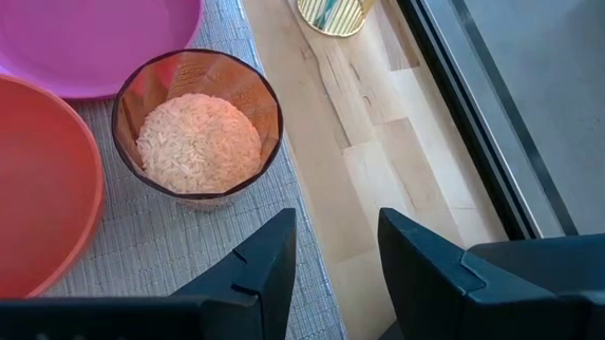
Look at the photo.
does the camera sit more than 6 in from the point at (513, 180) Yes.
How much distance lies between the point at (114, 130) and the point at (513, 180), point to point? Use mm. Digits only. 364
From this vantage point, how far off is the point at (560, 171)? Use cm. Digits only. 150.2
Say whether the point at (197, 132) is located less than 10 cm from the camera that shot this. No.
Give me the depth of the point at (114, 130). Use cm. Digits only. 17.7
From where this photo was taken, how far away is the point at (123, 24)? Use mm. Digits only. 316
